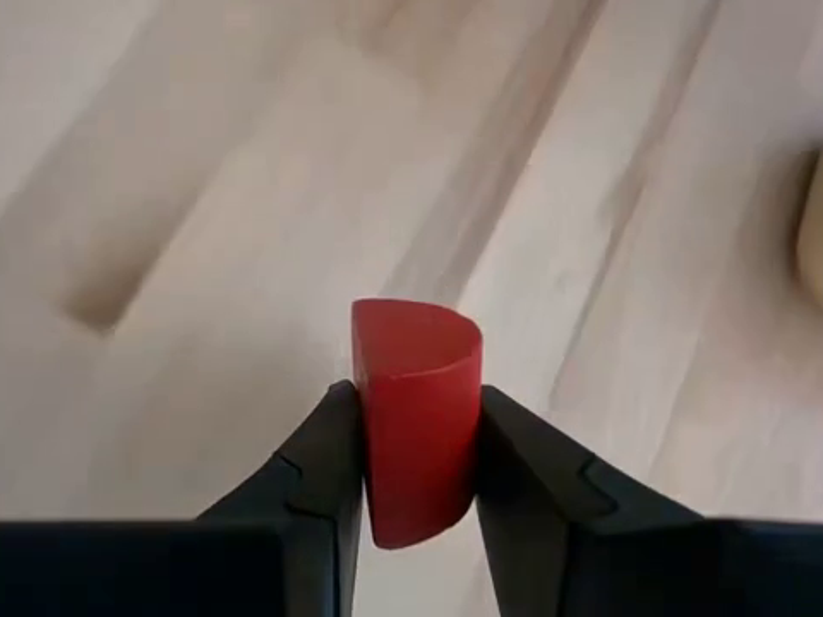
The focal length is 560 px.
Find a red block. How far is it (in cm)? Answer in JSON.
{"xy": [417, 341], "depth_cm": 8.6}
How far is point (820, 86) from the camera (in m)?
0.253
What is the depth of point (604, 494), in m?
0.064
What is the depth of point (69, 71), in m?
0.179
